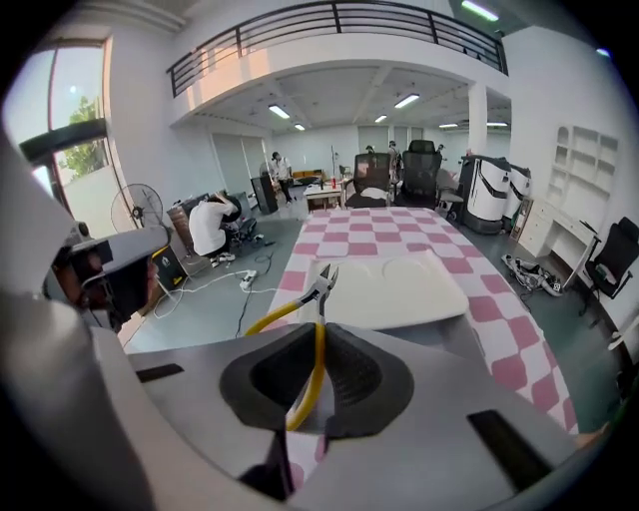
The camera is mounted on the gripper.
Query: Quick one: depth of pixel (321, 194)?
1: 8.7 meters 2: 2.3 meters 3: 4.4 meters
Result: 2
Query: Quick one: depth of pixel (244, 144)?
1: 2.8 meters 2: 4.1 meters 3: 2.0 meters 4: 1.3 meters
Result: 2
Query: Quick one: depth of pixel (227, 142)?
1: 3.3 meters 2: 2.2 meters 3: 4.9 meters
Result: 1
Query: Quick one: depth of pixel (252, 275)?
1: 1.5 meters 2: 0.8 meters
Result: 1
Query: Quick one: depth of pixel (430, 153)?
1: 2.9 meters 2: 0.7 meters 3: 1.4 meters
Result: 3
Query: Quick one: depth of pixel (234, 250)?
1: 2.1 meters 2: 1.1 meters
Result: 1
